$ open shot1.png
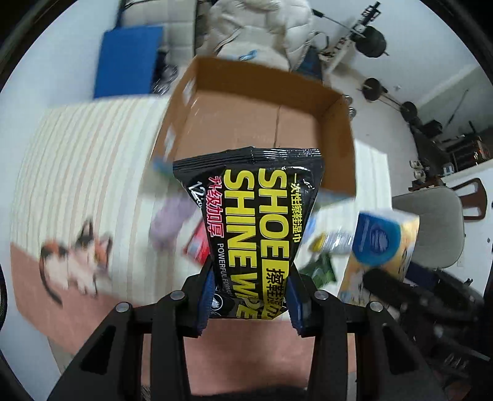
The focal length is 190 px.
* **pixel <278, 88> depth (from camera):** 350 mm
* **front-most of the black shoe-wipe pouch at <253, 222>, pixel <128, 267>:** the black shoe-wipe pouch at <253, 222>
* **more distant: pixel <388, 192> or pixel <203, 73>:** pixel <388, 192>
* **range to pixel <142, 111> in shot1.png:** 354 mm
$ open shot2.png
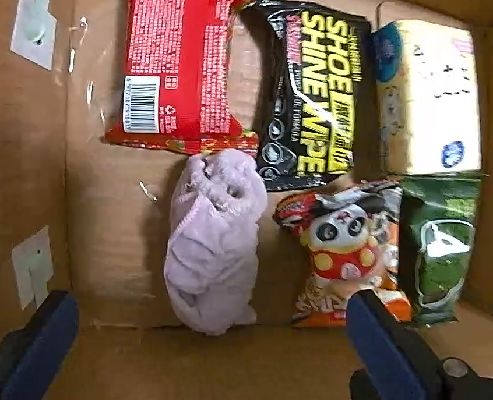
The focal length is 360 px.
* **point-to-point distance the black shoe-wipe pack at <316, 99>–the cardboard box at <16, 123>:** 154 mm
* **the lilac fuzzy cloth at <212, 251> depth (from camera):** 168 mm
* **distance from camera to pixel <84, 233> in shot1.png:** 291 mm
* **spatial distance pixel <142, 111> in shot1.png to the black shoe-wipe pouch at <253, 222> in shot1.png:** 433 mm
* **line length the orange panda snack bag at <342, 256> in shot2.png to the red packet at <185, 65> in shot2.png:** 135 mm
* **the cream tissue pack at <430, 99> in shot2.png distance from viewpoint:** 182 mm
